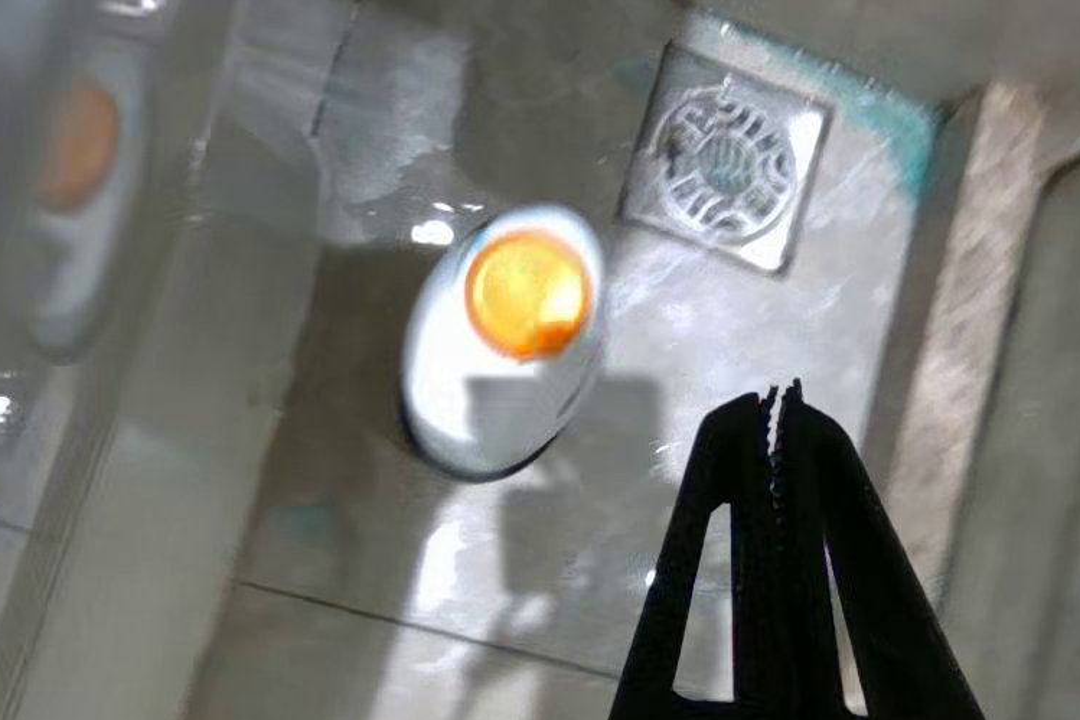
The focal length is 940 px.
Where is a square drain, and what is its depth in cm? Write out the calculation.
Location: (728, 170)
Edge pixels: (643, 130), (808, 192)
Apparent span = sqrt((808 - 643)^2 + (192 - 130)^2) = 176 px
True span ≈ 10.1 cm
Depth = focal length * true span / apparent span = 940 * 10.1 / 176 = 53.9 cm
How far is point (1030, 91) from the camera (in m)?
0.512
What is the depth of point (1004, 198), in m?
0.531
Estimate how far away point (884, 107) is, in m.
0.555
